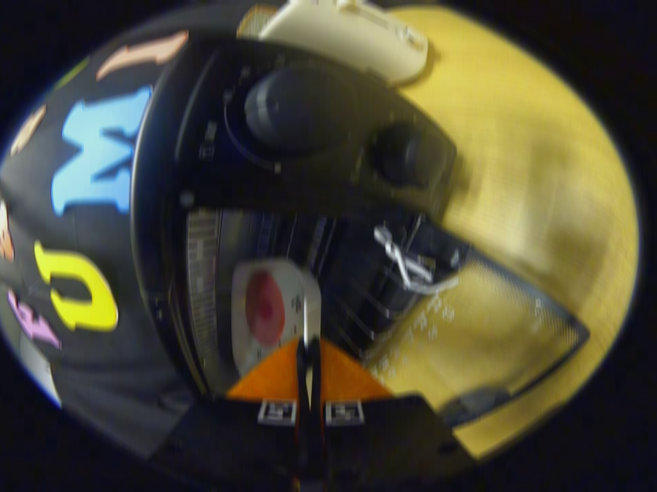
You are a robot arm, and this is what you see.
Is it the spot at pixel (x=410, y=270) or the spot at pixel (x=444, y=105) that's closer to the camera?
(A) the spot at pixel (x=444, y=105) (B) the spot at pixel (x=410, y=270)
B
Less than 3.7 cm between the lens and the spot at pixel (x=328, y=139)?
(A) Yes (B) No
B
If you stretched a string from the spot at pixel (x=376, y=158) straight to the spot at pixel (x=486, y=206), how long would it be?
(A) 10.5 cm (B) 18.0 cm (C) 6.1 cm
A
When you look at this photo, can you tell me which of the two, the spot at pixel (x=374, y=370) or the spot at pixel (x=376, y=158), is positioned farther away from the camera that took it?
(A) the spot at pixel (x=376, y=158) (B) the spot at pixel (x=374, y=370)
B
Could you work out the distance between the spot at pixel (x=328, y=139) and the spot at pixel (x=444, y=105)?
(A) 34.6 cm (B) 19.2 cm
B
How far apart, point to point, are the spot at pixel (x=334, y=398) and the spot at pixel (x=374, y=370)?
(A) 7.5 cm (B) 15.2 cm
B
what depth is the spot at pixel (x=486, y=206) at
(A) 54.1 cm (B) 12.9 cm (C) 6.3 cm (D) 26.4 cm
B
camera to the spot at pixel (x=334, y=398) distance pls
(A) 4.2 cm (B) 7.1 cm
B
